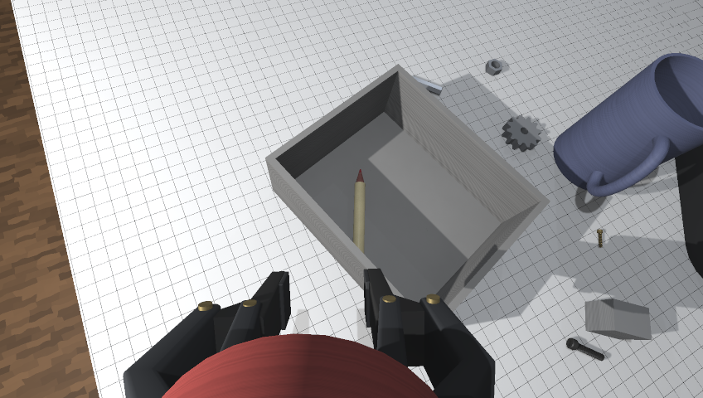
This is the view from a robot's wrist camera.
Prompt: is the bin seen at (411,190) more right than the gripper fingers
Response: Yes.

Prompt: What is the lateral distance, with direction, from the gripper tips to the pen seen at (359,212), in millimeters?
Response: Right 21mm.

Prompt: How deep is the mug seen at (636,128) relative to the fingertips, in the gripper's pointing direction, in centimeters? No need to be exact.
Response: 13cm.

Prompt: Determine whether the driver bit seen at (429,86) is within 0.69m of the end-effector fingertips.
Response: Yes.

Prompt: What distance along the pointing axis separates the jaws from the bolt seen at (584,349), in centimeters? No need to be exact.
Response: 12cm.

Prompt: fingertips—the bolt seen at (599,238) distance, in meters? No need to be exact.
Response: 0.31m.

